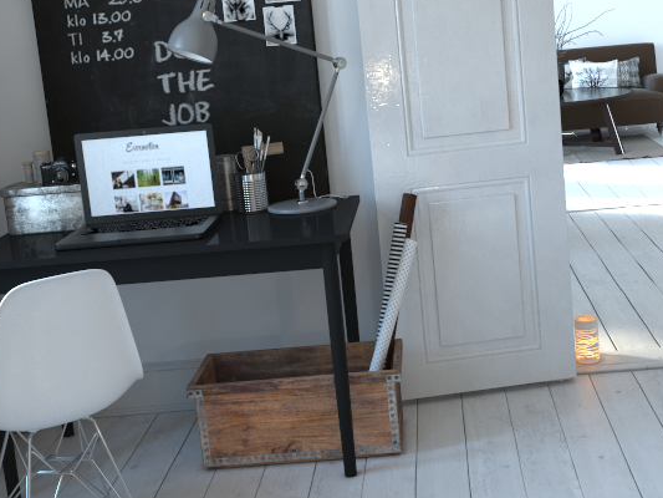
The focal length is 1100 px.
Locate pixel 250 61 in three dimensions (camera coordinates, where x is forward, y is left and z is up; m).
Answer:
(3.81, 0.28, 0.65)

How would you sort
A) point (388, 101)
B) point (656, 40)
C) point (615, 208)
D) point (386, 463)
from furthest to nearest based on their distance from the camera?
1. point (656, 40)
2. point (615, 208)
3. point (388, 101)
4. point (386, 463)

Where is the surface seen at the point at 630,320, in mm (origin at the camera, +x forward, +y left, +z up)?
(4602, -1262, -304)

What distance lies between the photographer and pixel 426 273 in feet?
12.6

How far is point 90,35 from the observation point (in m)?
3.83

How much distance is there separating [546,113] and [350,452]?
1.33m

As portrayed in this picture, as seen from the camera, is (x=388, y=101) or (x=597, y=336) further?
(x=597, y=336)

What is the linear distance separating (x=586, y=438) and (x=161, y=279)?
55.4 inches

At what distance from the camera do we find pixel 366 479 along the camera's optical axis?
3352 mm

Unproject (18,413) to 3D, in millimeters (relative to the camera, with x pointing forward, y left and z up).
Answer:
(2806, 766, -402)

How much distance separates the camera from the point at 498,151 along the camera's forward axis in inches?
148

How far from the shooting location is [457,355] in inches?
153

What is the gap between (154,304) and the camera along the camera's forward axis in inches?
161

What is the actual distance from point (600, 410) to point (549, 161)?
34.0 inches

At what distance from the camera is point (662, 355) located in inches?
161

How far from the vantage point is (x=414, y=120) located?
12.2 ft

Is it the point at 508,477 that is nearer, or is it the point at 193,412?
the point at 508,477

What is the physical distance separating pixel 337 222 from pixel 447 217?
0.57 meters

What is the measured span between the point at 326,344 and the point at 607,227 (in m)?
2.89

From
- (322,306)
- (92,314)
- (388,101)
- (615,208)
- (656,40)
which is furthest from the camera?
(656,40)

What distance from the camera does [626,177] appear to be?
7.98 m

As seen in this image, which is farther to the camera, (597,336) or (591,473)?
(597,336)

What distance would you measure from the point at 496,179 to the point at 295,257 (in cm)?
89
